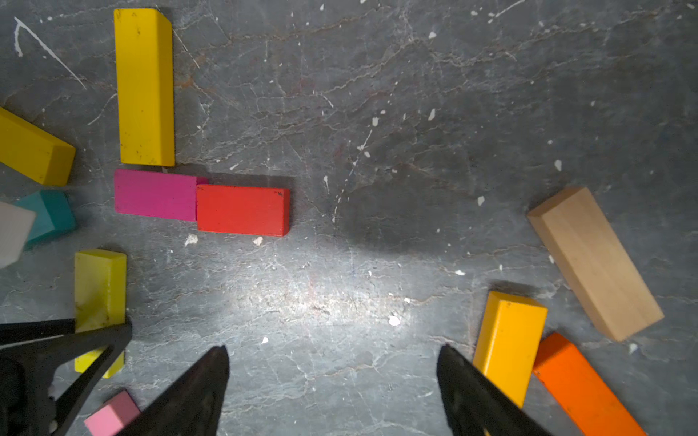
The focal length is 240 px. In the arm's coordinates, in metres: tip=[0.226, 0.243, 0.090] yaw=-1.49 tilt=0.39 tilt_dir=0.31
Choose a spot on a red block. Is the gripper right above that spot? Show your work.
Red block: at (242, 209)
Where the gripper would land: (352, 283)
Error right in the picture ≈ -0.071 m
Error up in the picture ≈ 0.049 m
Picture right, in the arm's axes = (cos(yaw), sin(yaw)) = (cos(-1.49), sin(-1.49)) = (0.081, -0.997)
Picture up, in the arm's axes = (-sin(yaw), cos(yaw)) = (0.997, 0.081)
Move = error right · picture right + error up · picture up = -0.071 · (0.081, -0.997) + 0.049 · (0.997, 0.081) = (0.043, 0.075) m
New position = tip + move = (0.226, 0.243) + (0.043, 0.075) = (0.269, 0.318) m
Length of the move = √(0.043² + 0.075²) = 0.086 m
Lined up (within 0.02 m)? 0.086 ≥ 0.02, so no
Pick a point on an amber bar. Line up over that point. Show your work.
Amber bar: at (506, 346)
Where the gripper would land: (352, 283)
Error right in the picture ≈ 0.101 m
Error up in the picture ≈ -0.031 m
Picture right, in the arm's axes = (cos(yaw), sin(yaw)) = (cos(-1.49), sin(-1.49)) = (0.081, -0.997)
Picture up, in the arm's axes = (-sin(yaw), cos(yaw)) = (0.997, 0.081)
Move = error right · picture right + error up · picture up = 0.101 · (0.081, -0.997) + (-0.031) · (0.997, 0.081) = (-0.023, -0.103) m
New position = tip + move = (0.226, 0.243) + (-0.023, -0.103) = (0.203, 0.140) m
Length of the move = √((-0.023)² + (-0.103)²) = 0.106 m
Lined up before the move (within 0.02 m)? 0.106 ≥ 0.02, so no
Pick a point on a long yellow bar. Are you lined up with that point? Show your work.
Long yellow bar: at (145, 87)
Where the gripper would land: (352, 283)
Error right in the picture ≈ -0.133 m
Error up in the picture ≈ 0.122 m
Picture right, in the arm's axes = (cos(yaw), sin(yaw)) = (cos(-1.49), sin(-1.49)) = (0.081, -0.997)
Picture up, in the arm's axes = (-sin(yaw), cos(yaw)) = (0.997, 0.081)
Move = error right · picture right + error up · picture up = -0.133 · (0.081, -0.997) + 0.122 · (0.997, 0.081) = (0.111, 0.142) m
New position = tip + move = (0.226, 0.243) + (0.111, 0.142) = (0.337, 0.385) m
Length of the move = √(0.111² + 0.142²) = 0.180 m
Lined up (within 0.02 m)? 0.180 ≥ 0.02, so no
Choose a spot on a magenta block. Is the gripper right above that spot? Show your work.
Magenta block: at (155, 194)
Where the gripper would land: (352, 283)
Error right in the picture ≈ -0.132 m
Error up in the picture ≈ 0.058 m
Picture right, in the arm's axes = (cos(yaw), sin(yaw)) = (cos(-1.49), sin(-1.49)) = (0.081, -0.997)
Picture up, in the arm's axes = (-sin(yaw), cos(yaw)) = (0.997, 0.081)
Move = error right · picture right + error up · picture up = -0.132 · (0.081, -0.997) + 0.058 · (0.997, 0.081) = (0.047, 0.136) m
New position = tip + move = (0.226, 0.243) + (0.047, 0.136) = (0.273, 0.379) m
Length of the move = √(0.047² + 0.136²) = 0.144 m
Lined up (within 0.02 m)? 0.144 ≥ 0.02, so no
